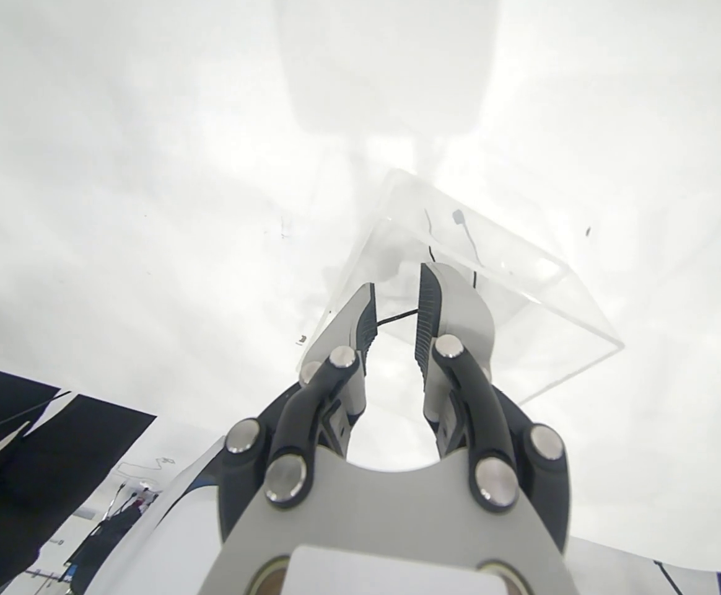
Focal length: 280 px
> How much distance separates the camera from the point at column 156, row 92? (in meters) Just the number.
0.113
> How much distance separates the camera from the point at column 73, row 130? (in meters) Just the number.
0.134
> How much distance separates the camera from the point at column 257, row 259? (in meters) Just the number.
0.155
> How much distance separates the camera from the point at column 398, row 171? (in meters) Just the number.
0.106
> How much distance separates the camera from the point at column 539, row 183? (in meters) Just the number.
0.093
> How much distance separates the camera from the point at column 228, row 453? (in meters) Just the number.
0.074
